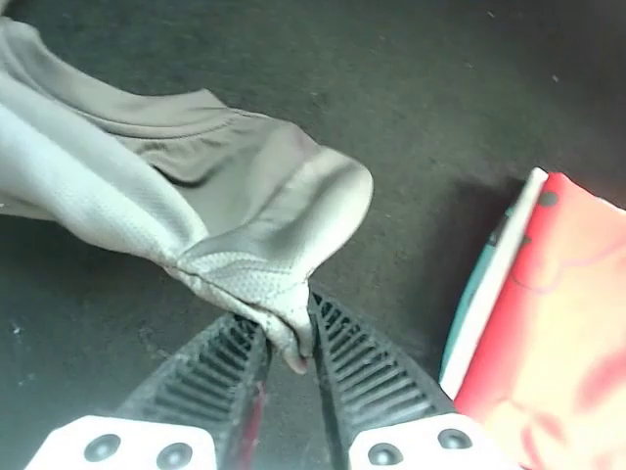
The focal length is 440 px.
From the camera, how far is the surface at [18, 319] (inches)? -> ~9.7 inches
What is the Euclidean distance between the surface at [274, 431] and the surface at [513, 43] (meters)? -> ~0.283 meters
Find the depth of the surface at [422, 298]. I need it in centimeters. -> ~28.0 centimeters
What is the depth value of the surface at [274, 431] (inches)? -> ~10.7 inches
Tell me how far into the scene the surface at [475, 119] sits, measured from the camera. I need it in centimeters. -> ~27.7 centimeters
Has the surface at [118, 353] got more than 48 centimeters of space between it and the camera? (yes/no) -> no
